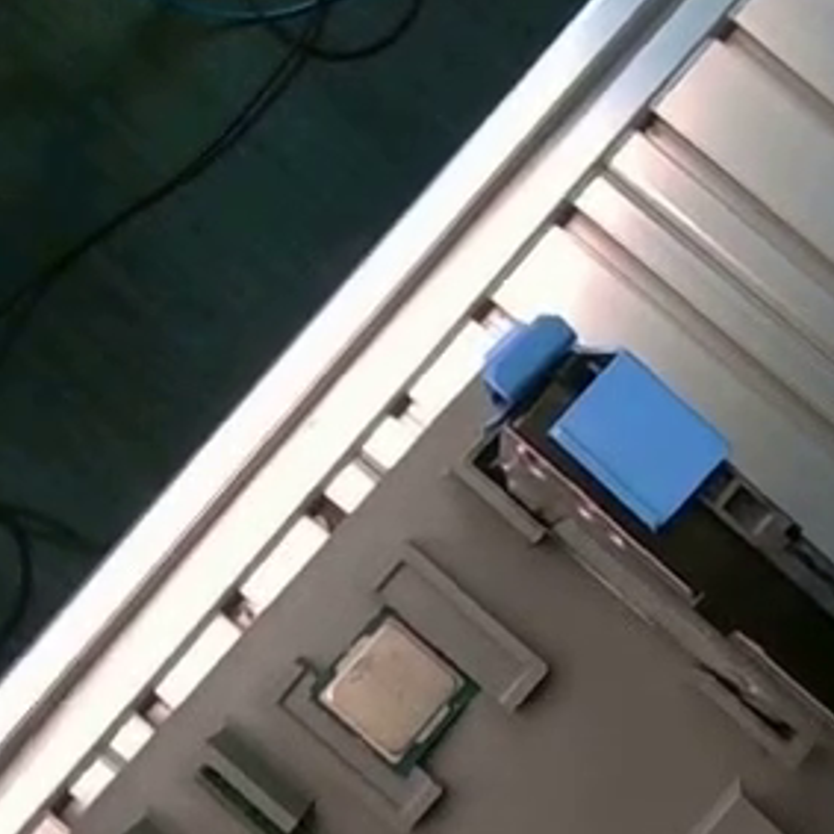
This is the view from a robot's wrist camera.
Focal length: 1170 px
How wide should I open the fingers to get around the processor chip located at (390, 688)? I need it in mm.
A grasp on the processor chip located at (390, 688) requires a jaw opening of about 35 mm.
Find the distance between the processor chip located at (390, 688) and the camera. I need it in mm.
The camera is separated from the processor chip located at (390, 688) by 342 mm.
